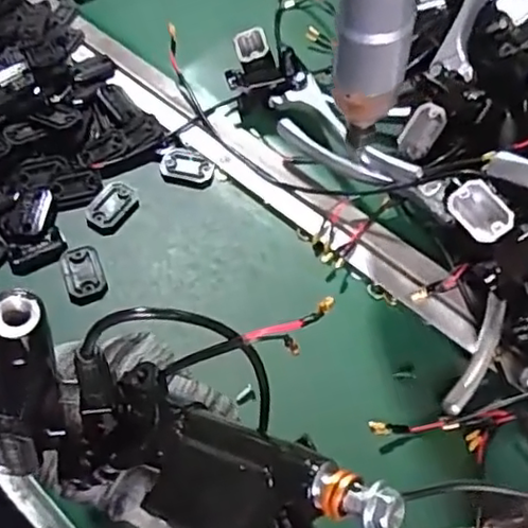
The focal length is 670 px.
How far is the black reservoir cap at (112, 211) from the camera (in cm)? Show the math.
Edges: (130, 186), (92, 229)
Physical span: about 4.4 cm
Span in pixels = sqrt((130 - 92)^2 + (229 - 186)^2) = 57 px
Distance = focal length * physical span / span in pixels = 670 * 4.4 / 57 = 51.7 cm
